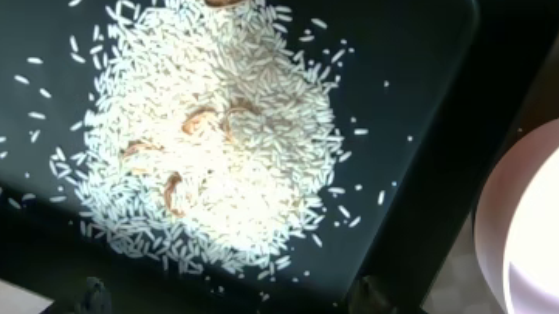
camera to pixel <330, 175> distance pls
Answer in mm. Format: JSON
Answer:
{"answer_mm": 226}
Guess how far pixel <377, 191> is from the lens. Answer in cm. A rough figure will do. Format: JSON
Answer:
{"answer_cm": 23}
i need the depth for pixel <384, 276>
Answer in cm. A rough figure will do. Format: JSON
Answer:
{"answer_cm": 23}
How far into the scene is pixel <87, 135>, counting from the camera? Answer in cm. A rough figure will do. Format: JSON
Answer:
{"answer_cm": 21}
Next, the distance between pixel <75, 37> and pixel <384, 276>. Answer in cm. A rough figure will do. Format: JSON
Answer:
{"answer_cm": 17}
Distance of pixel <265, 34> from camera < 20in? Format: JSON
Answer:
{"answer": true}
